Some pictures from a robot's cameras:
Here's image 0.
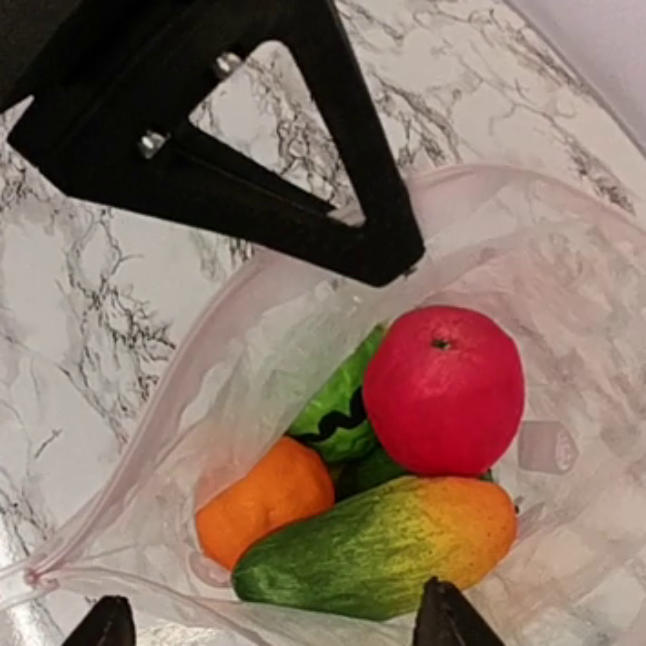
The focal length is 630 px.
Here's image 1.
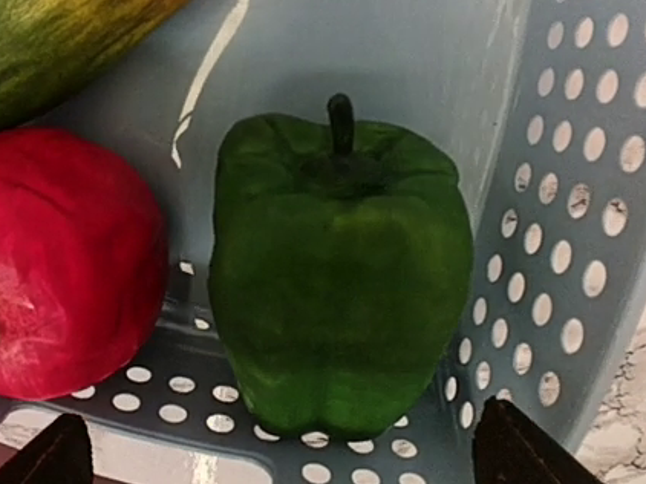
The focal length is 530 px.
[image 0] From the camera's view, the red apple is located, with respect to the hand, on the right.
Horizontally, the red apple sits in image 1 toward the left.
